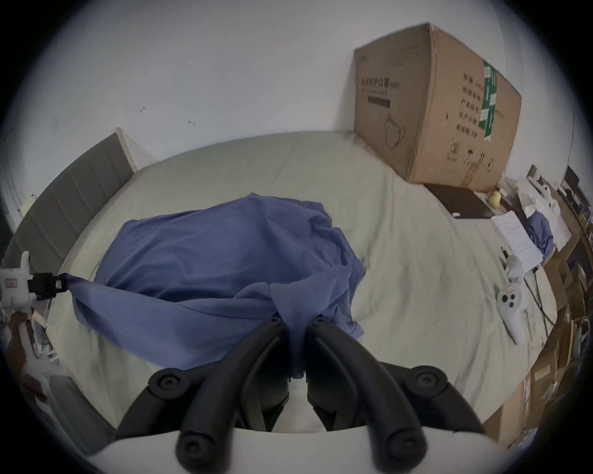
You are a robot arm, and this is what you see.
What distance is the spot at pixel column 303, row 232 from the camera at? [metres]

The depth is 0.285 m.

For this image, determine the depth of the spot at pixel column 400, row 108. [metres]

That's 0.381 m.

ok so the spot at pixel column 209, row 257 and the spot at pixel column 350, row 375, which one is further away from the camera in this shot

The spot at pixel column 209, row 257 is the more distant one.

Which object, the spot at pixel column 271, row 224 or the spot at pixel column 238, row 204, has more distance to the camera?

That would be the spot at pixel column 238, row 204.

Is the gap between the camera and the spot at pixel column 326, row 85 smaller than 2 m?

yep

